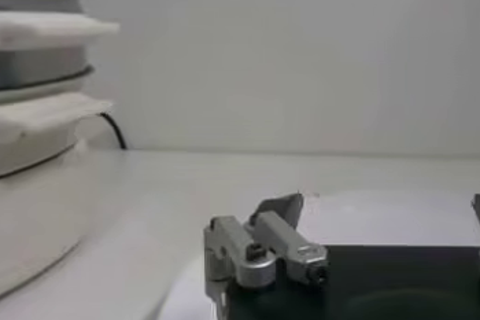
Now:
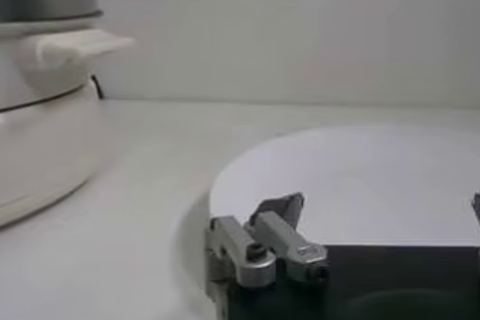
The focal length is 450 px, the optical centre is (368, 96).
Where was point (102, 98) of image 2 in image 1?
[122, 148]
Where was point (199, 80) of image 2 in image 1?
[219, 129]
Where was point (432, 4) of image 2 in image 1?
[468, 45]
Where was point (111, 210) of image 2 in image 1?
[77, 297]
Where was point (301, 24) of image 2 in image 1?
[323, 69]
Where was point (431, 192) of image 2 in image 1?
hidden
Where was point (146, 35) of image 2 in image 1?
[166, 83]
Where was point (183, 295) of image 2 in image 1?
out of view
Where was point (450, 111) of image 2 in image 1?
out of view
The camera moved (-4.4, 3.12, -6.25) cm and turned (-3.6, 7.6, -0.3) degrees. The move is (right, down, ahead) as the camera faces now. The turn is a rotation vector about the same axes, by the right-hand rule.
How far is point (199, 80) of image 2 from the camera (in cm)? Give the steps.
In image 1: (219, 129)
Lens distortion: small
With the camera's turn undone = (219, 129) rotated by (3.6, -7.6, 0.3) degrees = (150, 101)
Shift in x = 150 - 199 = -49 px
Pixels from centre = 150 - 368 = -218 px
Depth = (focal length · move right - pixels from centre · move ahead) / shift = (450 · (-4.4) - (-218) · (-6.25)) / (-49) = (-1980 - 1362.5) / (-49) = -3342.5 / (-49) = 68.2 cm
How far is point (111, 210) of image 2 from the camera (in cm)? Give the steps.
In image 1: (77, 297)
Lens distortion: small
With the camera's turn undone = (77, 297) rotated by (3.6, -7.6, 0.3) degrees = (-7, 281)
Shift in x = -7 - 111 = -118 px
Pixels from centre = -7 - 368 = -375 px
Depth = (focal length · move right - pixels from centre · move ahead) / shift = (450 · (-4.4) - (-375) · (-6.25)) / (-118) = (-1980 - 2343.75) / (-118) = -4323.75 / (-118) = 36.6 cm
